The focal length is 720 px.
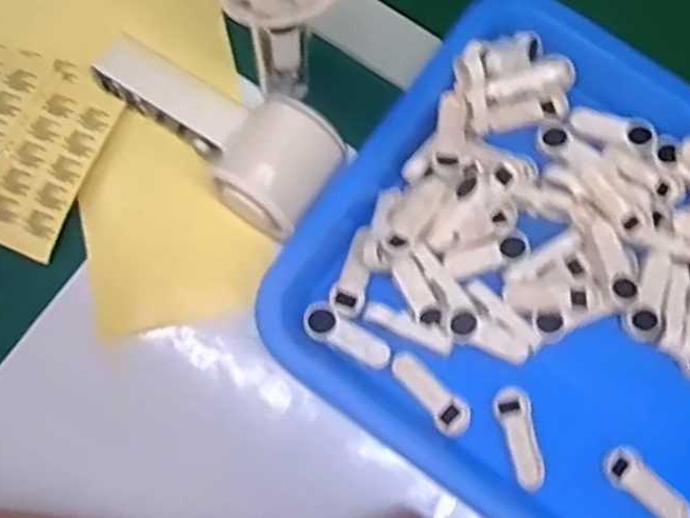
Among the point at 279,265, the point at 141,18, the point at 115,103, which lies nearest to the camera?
the point at 279,265

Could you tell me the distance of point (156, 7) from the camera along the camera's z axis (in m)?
0.47

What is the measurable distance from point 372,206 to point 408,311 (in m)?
0.06

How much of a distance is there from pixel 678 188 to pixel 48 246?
1.191 feet

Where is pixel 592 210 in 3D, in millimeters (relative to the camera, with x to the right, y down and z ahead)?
(140, -28, 407)

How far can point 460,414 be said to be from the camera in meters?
0.39

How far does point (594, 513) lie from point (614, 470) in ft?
0.08

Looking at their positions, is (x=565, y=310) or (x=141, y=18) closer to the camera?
(x=565, y=310)

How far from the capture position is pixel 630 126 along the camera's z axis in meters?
0.42

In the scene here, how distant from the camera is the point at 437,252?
15.77 inches

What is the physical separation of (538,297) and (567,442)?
0.08m

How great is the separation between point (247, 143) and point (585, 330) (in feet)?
0.69

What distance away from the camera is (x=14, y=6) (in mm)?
451

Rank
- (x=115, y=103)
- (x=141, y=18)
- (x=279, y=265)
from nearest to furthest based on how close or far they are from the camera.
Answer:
(x=279, y=265) → (x=115, y=103) → (x=141, y=18)

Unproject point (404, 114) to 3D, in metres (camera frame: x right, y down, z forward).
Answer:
(0.033, -0.081, 0.401)

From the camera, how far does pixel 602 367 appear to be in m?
0.40

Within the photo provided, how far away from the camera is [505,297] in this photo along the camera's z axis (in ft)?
1.29

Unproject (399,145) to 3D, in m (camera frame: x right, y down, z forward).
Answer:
(0.030, -0.064, 0.403)

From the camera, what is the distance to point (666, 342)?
15.38 inches

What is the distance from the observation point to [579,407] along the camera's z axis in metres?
0.39

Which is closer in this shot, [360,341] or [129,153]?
[360,341]

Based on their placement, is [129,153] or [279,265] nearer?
[279,265]

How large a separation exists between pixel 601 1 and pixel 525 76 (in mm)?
310
